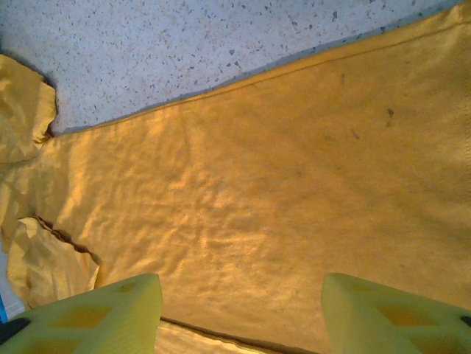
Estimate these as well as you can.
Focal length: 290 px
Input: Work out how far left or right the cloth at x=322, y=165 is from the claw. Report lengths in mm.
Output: Just about 55 mm to the right.
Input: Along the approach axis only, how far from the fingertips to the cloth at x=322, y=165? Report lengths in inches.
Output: 4.2 in from the fingertips.
